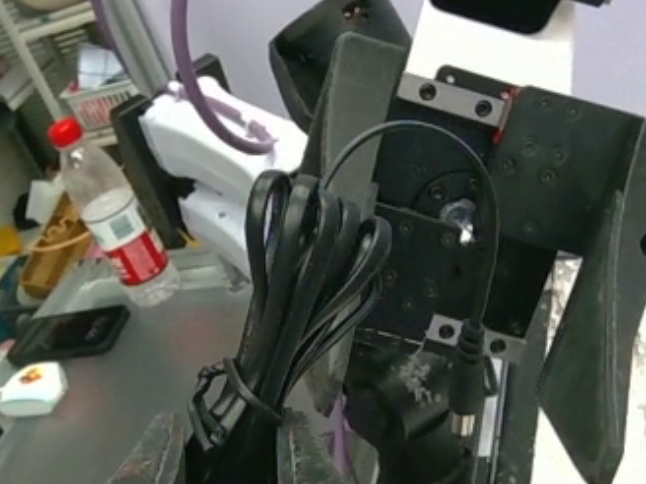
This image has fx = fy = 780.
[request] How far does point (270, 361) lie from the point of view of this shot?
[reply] 12.6 cm
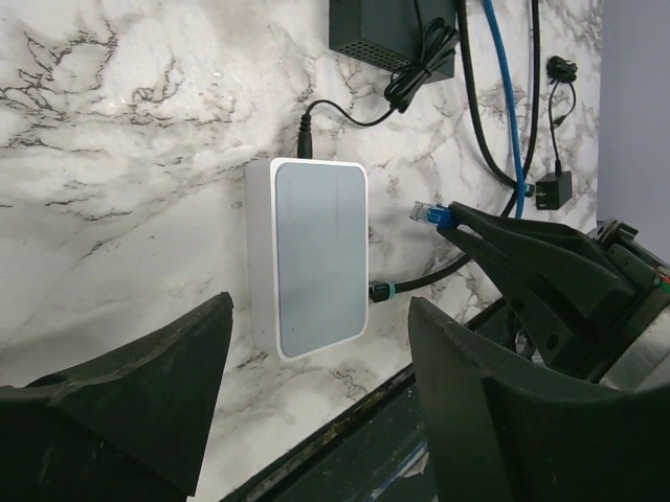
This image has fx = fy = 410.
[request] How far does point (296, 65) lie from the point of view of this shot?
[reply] 22.3 cm
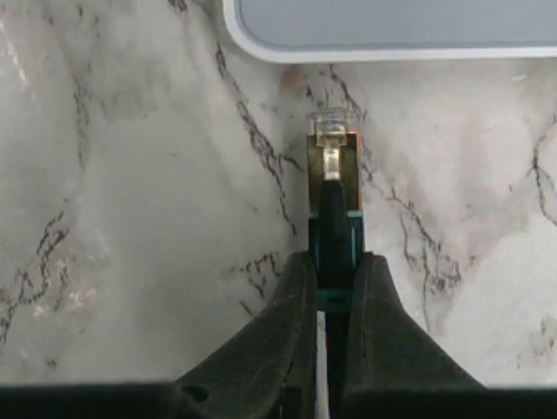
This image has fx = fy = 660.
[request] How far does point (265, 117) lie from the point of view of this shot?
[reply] 15.6 cm
